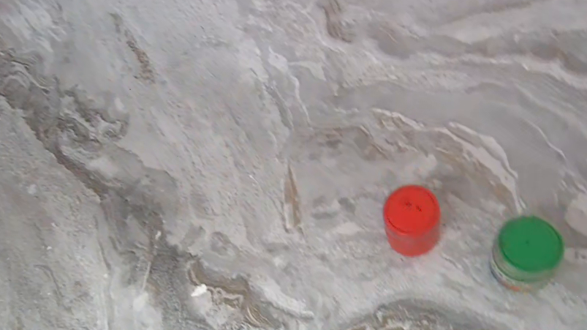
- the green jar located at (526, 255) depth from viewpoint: 27 centimetres
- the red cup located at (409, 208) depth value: 30 centimetres
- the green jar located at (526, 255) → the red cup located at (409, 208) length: 7 centimetres
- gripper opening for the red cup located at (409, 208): 3 centimetres
